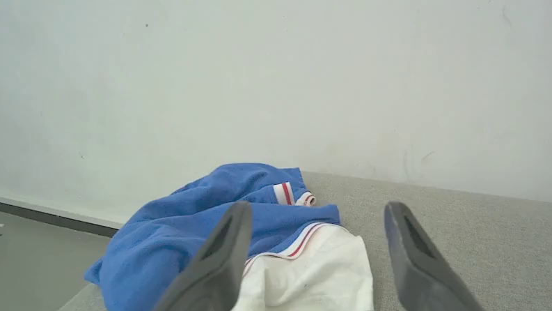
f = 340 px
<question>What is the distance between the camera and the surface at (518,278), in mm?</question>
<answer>266</answer>
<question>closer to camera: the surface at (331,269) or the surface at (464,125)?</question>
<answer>surface at (331,269)</answer>
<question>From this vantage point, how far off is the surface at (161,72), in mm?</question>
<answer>742</answer>
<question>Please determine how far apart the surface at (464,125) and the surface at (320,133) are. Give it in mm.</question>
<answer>257</answer>
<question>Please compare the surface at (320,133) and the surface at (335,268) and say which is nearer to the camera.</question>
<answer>surface at (335,268)</answer>
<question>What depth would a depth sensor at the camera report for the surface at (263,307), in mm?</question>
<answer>239</answer>
